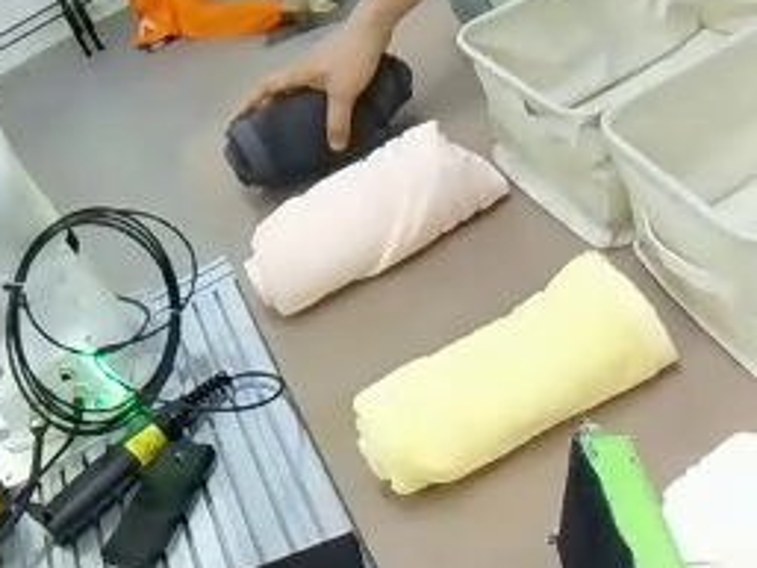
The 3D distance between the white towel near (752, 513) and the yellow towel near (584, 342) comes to 19 cm.
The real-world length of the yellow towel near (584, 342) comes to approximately 22 cm.
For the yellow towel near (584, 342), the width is 8 cm.
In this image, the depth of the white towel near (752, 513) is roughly 52 cm.
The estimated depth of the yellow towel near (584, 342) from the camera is 69 cm.
